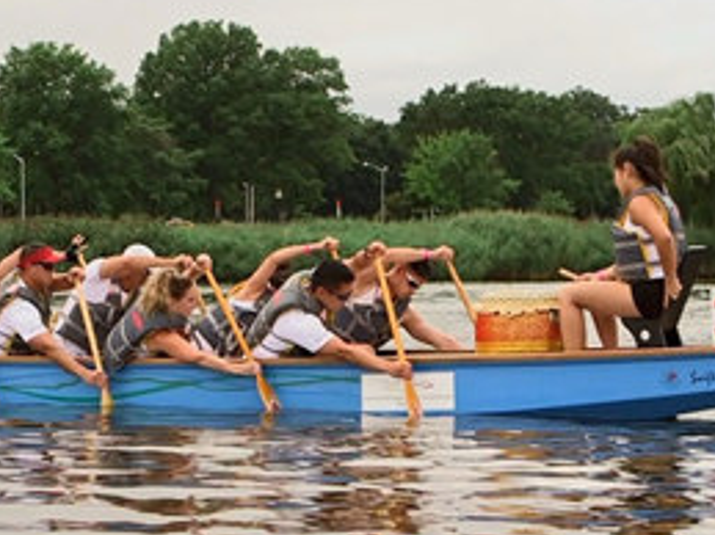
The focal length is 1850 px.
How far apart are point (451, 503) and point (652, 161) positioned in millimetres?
4565

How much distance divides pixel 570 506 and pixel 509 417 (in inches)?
181

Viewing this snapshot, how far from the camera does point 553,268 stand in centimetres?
5778

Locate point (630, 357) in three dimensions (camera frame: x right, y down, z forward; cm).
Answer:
(197, 65, 1365)

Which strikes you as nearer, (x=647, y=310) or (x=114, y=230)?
(x=647, y=310)

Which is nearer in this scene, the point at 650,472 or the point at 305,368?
the point at 650,472

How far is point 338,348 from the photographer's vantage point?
14.3m

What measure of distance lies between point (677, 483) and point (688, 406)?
3396 millimetres

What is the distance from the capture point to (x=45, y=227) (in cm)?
4725

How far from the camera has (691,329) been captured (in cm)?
3001

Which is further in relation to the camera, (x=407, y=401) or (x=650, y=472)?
(x=407, y=401)

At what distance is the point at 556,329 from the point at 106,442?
3.67 m

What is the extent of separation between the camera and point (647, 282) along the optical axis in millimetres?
13511

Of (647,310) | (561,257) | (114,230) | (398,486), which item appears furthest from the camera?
(561,257)

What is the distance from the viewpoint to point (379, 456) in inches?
467

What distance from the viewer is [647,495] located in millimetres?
10079

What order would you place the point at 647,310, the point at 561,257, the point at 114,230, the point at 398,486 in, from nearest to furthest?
the point at 398,486 < the point at 647,310 < the point at 114,230 < the point at 561,257

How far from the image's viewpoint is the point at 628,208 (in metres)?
13.6

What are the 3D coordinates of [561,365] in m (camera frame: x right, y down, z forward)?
(1.50, 0.72, 13.83)

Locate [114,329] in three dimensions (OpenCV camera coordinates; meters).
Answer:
(-1.99, 0.51, 15.09)

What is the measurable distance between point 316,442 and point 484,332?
7.33 feet

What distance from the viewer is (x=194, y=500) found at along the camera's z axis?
972 centimetres

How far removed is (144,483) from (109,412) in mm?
4470
